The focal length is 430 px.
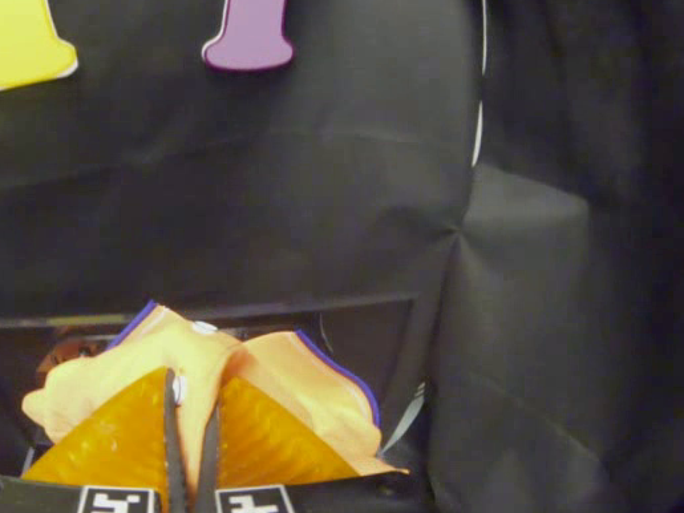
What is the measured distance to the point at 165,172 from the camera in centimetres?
56.4

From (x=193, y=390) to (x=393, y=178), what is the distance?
0.576 metres

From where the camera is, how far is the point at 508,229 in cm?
64.0

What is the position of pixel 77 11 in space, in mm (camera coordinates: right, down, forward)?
(-309, -356, 375)

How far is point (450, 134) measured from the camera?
624 mm

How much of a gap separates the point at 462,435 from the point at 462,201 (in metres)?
0.508

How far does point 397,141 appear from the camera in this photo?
2.052 feet

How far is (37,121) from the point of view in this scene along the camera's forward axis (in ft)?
1.445

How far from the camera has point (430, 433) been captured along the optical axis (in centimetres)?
84.0

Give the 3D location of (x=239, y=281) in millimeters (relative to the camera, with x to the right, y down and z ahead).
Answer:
(-174, 50, 724)

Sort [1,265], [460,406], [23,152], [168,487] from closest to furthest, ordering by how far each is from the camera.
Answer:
[168,487] → [23,152] → [1,265] → [460,406]

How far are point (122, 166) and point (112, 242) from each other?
0.482 ft

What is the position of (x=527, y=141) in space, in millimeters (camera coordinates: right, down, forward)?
(293, -175, 577)

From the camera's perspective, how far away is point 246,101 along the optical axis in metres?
0.550

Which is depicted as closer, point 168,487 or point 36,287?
point 168,487

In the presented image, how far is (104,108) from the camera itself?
471 mm

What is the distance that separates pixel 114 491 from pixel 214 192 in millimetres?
594

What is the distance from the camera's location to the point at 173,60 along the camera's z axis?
0.472 metres

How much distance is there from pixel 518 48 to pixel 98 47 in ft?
1.948

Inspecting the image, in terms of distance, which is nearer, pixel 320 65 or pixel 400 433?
pixel 320 65

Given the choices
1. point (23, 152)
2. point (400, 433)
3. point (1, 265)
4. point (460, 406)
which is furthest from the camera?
point (400, 433)

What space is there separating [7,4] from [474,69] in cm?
67.4

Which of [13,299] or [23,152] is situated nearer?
[23,152]
